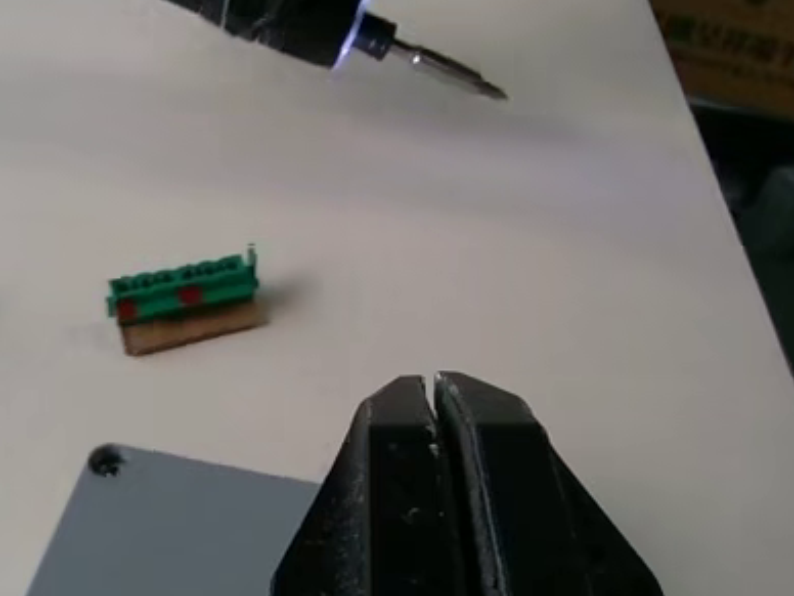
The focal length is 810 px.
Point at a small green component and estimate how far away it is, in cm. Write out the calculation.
Pixel: (138, 298)
Endpoints: (108, 306), (255, 272)
Size in the image = sqrt((255 - 108)^2 + (306 - 272)^2) = 151 px
Physical size: about 4.7 cm
Distance from the camera = focal length * physical size / size in the image = 810 * 4.7 / 151 = 25.2 cm
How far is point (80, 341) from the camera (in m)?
0.257
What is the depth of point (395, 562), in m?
0.063
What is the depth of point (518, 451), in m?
0.072
